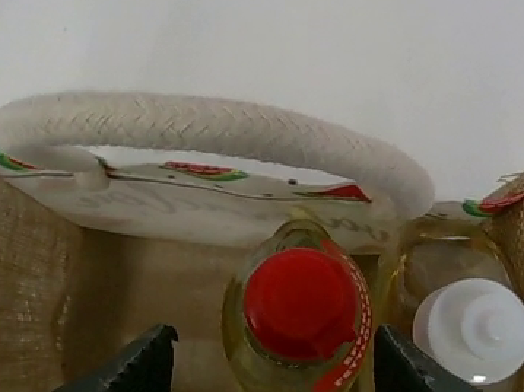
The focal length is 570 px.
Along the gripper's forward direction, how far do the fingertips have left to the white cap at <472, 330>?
0.2 inches
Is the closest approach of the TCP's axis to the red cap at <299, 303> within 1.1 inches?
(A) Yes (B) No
(A) Yes
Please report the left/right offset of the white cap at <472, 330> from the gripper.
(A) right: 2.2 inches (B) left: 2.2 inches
(A) right: 2.2 inches
